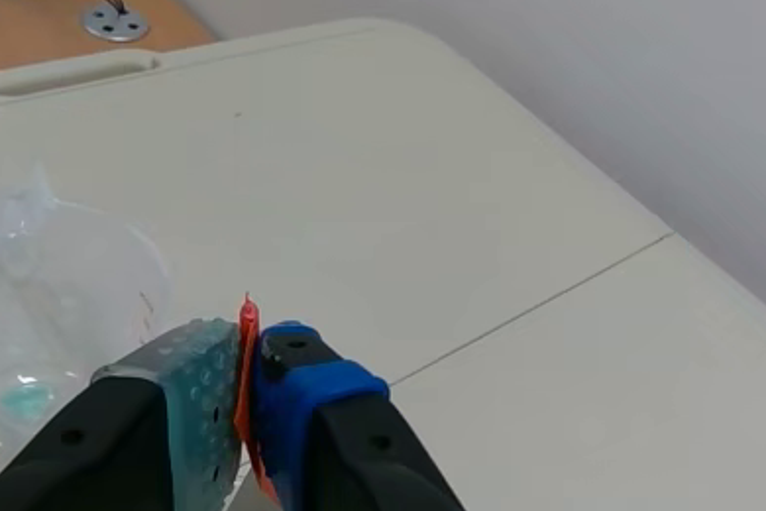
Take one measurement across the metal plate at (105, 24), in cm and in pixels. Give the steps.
Physical size ≈ 7.7 cm
Edge pixels: (83, 15), (148, 32)
Apparent size = √((148 - 83)² + (32 - 15)²) = 67 px
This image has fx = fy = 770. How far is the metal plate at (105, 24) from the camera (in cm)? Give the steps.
Distance from the camera = focal length · physical size / apparent size = 770 · 7.7 / 67 = 88.5 cm
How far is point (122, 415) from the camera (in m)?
0.092
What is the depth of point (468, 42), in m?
0.653
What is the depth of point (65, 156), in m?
0.410
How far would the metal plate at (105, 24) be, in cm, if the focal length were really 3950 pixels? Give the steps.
Distance from the camera = focal length · physical size / apparent size = 3950 · 7.7 / 67 = 454.0 cm
